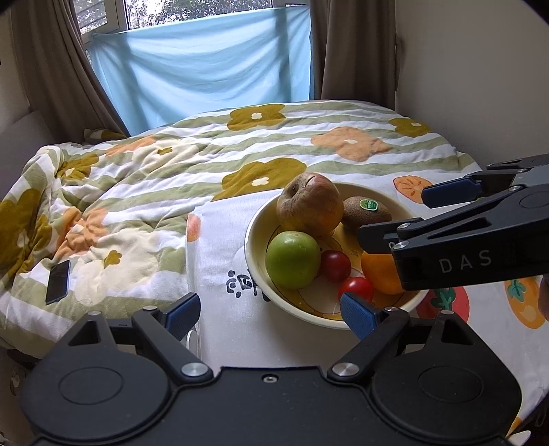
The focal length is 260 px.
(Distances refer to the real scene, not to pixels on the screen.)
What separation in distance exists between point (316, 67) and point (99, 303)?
5.016 feet

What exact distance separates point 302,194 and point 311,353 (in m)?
0.15

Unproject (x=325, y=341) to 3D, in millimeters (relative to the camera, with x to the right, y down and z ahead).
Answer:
(48, 91, 208)

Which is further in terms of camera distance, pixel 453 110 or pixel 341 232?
pixel 453 110

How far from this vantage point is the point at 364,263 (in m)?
0.22

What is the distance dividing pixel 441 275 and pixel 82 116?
1.76m

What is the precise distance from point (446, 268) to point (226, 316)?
0.20 meters

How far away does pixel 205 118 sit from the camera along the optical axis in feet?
3.59

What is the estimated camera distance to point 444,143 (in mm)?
792

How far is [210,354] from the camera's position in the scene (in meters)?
0.20

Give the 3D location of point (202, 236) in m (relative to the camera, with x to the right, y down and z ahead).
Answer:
(-0.084, -0.002, 0.310)

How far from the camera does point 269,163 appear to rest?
2.488 ft

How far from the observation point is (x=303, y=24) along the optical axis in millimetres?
1113

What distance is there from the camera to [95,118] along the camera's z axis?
1.15 meters

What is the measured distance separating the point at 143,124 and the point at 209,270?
4.829 ft

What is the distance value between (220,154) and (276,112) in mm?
389

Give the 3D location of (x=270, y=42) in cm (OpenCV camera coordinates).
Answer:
(0.0, -114.0, 116.9)

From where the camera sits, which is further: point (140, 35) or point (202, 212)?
point (140, 35)

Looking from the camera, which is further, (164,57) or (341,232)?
(164,57)

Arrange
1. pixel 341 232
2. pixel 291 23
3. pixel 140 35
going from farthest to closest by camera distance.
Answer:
1. pixel 291 23
2. pixel 140 35
3. pixel 341 232

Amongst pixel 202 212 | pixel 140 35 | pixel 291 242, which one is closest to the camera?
pixel 291 242

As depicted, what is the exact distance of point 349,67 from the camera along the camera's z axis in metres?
1.19

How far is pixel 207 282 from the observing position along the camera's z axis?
25.8 centimetres
